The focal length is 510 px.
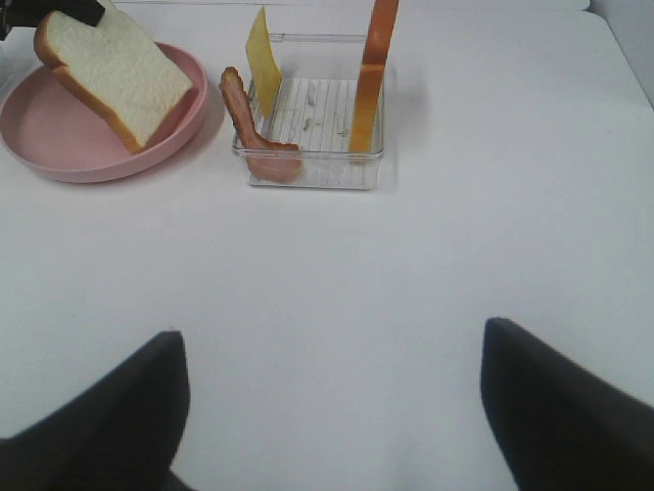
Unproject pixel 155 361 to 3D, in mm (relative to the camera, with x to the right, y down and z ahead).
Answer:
(-33, 26, 100)

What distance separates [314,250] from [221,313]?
3.65 inches

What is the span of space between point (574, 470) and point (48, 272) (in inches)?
17.01

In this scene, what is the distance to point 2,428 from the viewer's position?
0.343m

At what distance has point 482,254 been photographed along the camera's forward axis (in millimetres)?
425

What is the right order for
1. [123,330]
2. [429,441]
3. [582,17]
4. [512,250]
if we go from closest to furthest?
[429,441], [123,330], [512,250], [582,17]

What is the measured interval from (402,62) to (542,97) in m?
0.160

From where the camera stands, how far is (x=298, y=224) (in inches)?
17.68

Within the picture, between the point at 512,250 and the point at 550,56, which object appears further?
the point at 550,56

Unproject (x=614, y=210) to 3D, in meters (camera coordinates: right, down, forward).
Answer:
(0.251, -0.015, 0.452)

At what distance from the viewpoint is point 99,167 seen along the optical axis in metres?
0.456

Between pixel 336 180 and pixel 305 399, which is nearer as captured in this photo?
pixel 305 399

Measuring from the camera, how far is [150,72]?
504 mm

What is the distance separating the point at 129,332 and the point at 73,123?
0.262m

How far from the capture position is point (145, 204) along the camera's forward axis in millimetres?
468

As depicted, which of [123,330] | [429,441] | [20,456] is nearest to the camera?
[20,456]

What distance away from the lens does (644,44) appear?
56.6cm

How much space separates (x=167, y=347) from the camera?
105 mm

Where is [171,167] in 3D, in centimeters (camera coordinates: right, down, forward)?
(-15.2, -5.8, 49.7)

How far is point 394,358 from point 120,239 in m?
0.253

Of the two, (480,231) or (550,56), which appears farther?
(550,56)

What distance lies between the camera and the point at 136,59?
494 millimetres

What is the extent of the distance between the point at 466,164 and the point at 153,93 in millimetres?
313
